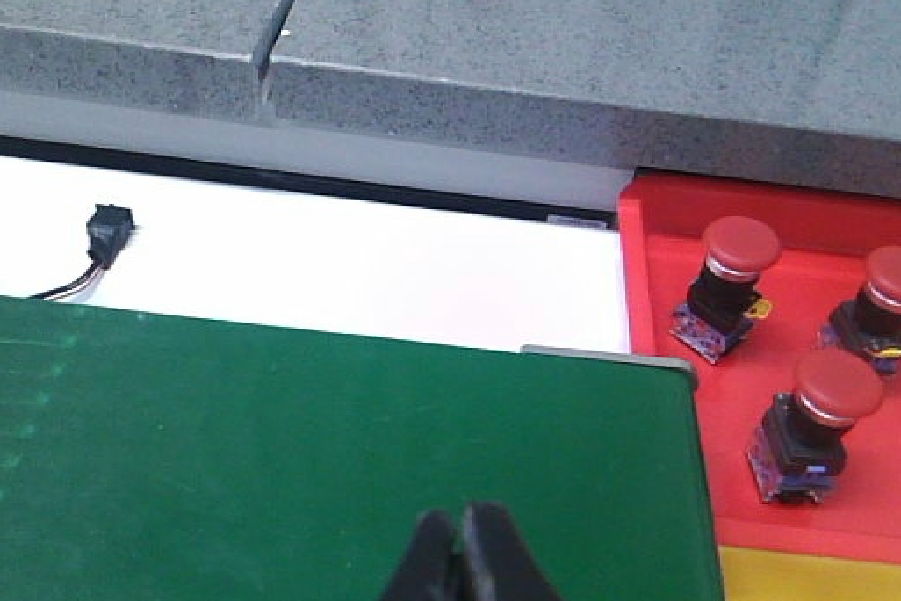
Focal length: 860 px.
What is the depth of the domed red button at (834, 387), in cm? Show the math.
Real span ≈ 3.5 cm
Opposite edges: (796, 387), (882, 387)
Span in pixels = 882 − 796 = 86 px
Depth = focal length × real span / span in pixels = 860 × 3.5 / 86 = 35.0 cm
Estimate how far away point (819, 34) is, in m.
0.548
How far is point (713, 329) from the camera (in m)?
0.461
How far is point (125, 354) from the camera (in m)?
0.360
